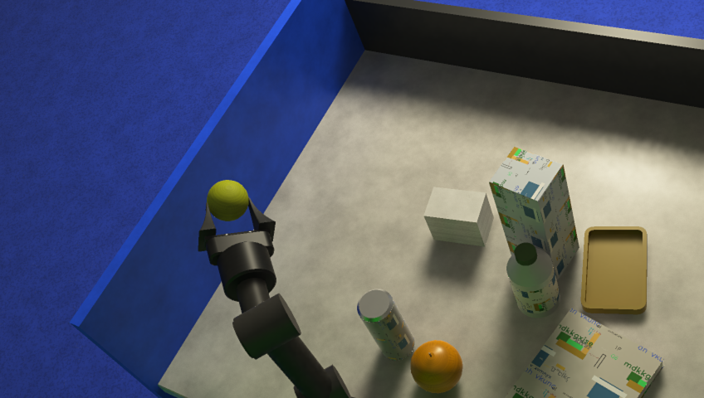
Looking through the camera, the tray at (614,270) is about 1.31 metres away.
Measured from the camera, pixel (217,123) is 1.42 metres away.
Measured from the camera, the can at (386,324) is 1.25 metres away.
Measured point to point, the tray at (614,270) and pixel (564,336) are 0.14 metres apart.
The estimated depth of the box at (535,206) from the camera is 1.18 metres.
